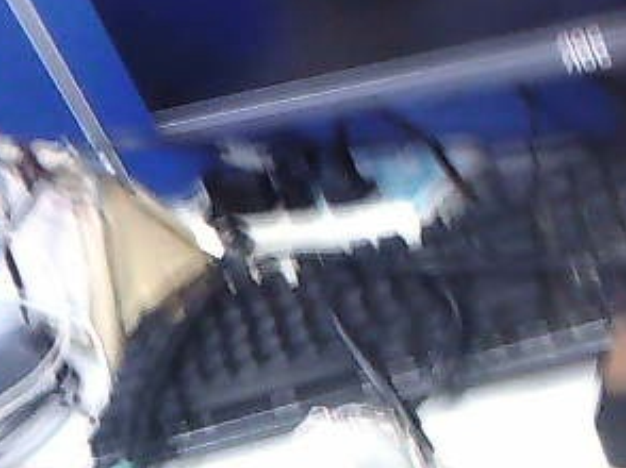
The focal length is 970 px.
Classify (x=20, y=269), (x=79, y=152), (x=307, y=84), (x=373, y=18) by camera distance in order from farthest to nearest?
(x=20, y=269) > (x=79, y=152) > (x=307, y=84) > (x=373, y=18)

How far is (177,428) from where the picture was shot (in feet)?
1.828

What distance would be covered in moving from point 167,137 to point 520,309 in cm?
28.6

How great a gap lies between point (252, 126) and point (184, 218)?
0.135m

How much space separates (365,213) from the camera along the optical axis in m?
0.675

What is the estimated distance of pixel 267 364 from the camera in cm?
55.6

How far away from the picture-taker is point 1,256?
0.801 m

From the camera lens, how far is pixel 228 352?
23.00 inches

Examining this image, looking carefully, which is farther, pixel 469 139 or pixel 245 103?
pixel 469 139

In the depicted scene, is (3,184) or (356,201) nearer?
(356,201)

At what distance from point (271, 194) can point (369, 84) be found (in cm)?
18.2

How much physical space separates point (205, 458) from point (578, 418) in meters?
0.213

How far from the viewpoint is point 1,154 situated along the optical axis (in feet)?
2.495

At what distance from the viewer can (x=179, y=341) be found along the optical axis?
611 mm

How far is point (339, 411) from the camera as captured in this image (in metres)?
0.524

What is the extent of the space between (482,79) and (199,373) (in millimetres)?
238

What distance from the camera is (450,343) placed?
499 millimetres

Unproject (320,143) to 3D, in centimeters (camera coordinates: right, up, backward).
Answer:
(0.6, 6.7, -71.3)

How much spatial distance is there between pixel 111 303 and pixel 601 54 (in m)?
0.373

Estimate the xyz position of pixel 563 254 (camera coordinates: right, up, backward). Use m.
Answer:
(0.130, -0.010, -0.508)

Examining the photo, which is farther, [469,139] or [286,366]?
[469,139]

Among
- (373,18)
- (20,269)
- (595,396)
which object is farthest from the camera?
(20,269)

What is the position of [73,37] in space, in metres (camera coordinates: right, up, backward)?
(-0.216, 0.178, -0.862)
